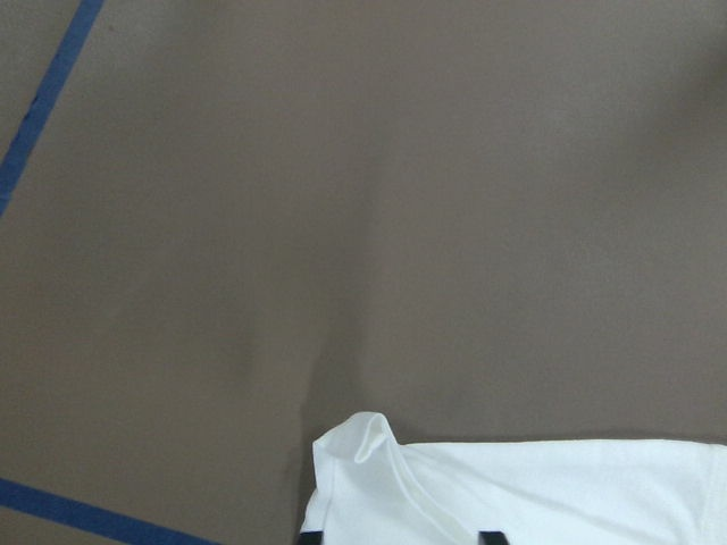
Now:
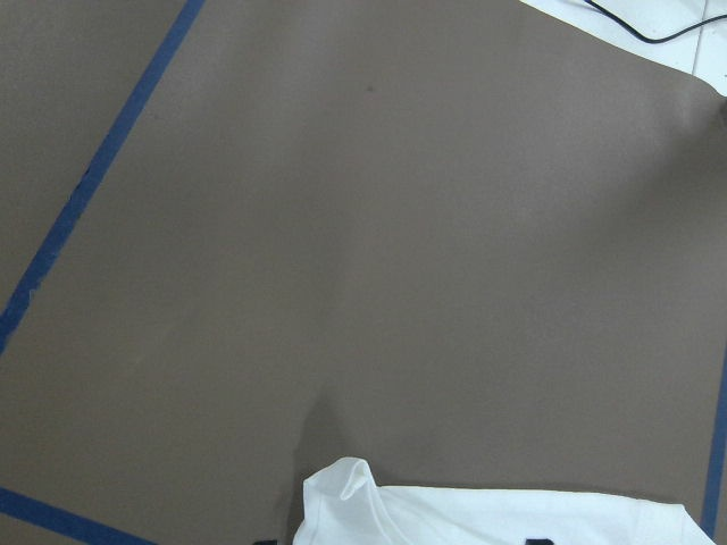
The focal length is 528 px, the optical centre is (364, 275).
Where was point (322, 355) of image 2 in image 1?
[326, 298]
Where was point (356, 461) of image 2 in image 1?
[371, 416]
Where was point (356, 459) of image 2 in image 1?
[371, 413]
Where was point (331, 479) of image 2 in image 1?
[343, 439]
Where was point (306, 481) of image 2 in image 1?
[315, 444]
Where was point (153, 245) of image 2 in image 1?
[119, 180]
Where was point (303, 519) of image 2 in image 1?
[315, 488]
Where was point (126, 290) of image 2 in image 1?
[91, 234]
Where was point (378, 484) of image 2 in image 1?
[401, 442]
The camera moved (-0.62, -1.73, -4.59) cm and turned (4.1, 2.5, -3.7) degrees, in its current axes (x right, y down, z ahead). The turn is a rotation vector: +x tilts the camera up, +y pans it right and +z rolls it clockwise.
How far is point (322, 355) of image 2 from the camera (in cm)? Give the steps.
Match in image 1: (326, 298)
Lens distortion: small
With the camera's turn undone = (326, 298) rotated by (-4.1, -2.5, 3.7) degrees = (300, 333)
Parallax in x = 300 − 322 = -22 px
Pixels from centre = 300 − 364 = -64 px
Depth = (focal length × move right − pixels from centre × move ahead) / parallax = (528 × (-0.62) − (-64) × (-4.59)) / (-22) = (-327.36 − 293.76) / (-22) = -621.12 / (-22) = 28.2 cm
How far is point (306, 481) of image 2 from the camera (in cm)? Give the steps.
Match in image 1: (315, 444)
Lens distortion: small
With the camera's turn undone = (315, 444) rotated by (-4.1, -2.5, 3.7) degrees = (278, 483)
Parallax in x = 278 − 306 = -28 px
Pixels from centre = 278 − 364 = -86 px
Depth = (focal length × move right − pixels from centre × move ahead) / parallax = (528 × (-0.62) − (-86) × (-4.59)) / (-28) = (-327.36 − 394.74) / (-28) = -722.1 / (-28) = 25.8 cm
